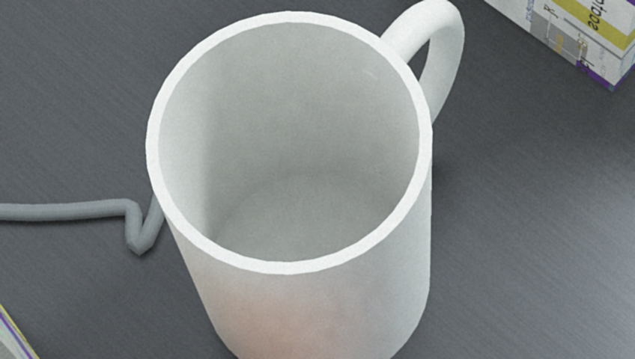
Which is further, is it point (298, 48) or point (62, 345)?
point (62, 345)

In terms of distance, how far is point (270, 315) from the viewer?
41.1 centimetres

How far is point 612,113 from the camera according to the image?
50.4 cm

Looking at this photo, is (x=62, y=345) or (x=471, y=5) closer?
(x=62, y=345)

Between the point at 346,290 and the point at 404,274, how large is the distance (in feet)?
0.094

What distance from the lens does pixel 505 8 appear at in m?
0.515

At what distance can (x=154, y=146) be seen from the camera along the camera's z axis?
0.391 metres

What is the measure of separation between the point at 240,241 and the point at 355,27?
0.114m

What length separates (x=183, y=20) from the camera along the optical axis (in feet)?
1.731

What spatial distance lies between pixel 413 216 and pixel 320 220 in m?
0.106

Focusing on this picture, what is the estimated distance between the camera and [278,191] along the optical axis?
0.497 meters

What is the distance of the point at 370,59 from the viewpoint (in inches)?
16.00

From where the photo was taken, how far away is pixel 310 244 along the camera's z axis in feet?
1.606

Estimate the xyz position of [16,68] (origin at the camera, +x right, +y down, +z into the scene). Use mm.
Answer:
(-103, -38, 525)

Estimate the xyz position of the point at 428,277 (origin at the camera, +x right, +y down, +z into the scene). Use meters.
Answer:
(0.034, 0.030, 0.472)

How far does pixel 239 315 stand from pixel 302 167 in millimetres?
84

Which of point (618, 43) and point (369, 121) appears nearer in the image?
point (369, 121)

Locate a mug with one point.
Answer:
(306, 178)
